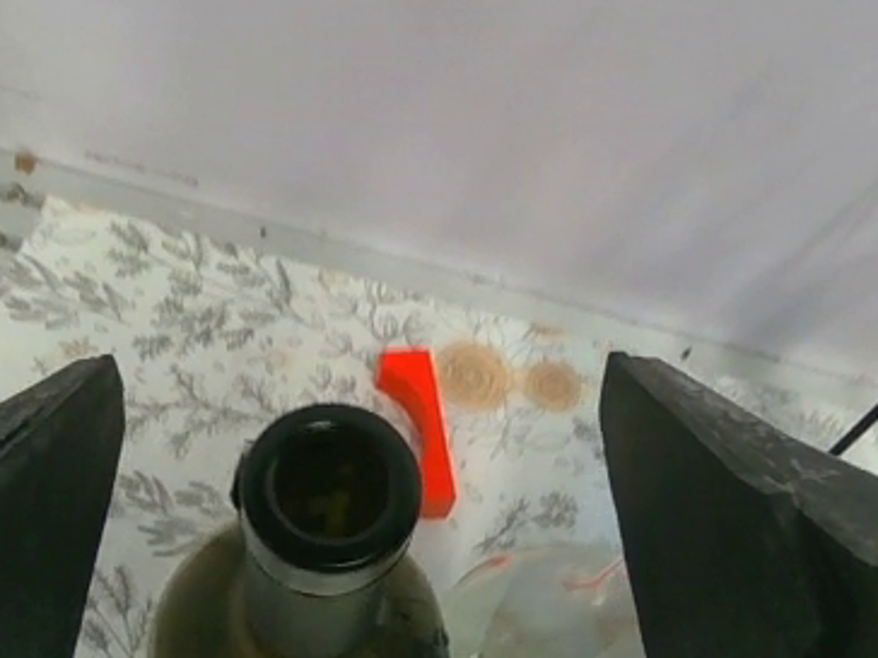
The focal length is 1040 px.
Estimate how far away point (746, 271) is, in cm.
50.7
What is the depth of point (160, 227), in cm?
54.5
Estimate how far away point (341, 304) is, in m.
0.53
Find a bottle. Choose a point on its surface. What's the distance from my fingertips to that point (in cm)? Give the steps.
Where the fingertips would meet: at (358, 380), depth ≈ 14.9 cm
Bottle: at (302, 637), depth ≈ 19.1 cm
Ahead = object depth − fingertip depth = 19.1 − 14.9 = 4.2 cm
Right of the fingertips ≈ -1.1 cm
Down from the fingertips ≈ 5.3 cm
Total distance = √(ahead² + right² + down²) = √(4.2² + (-1.1)² + 5.3²) = 6.9 cm
